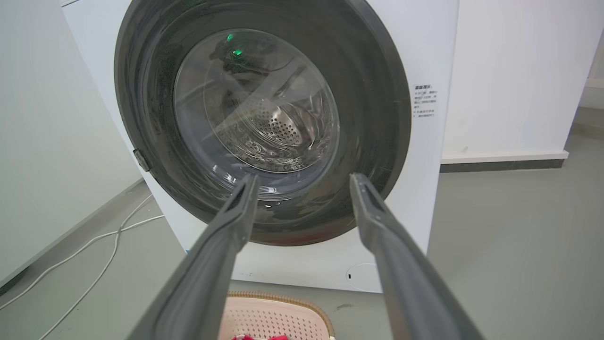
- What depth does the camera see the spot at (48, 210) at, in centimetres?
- 91.8 centimetres
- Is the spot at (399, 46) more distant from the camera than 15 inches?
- nope
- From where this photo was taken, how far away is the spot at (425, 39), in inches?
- 11.8 inches
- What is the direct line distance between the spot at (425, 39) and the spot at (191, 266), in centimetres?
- 36.0 centimetres
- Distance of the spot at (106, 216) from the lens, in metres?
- 1.210 metres
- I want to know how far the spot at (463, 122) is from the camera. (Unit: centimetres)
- 90.9 centimetres
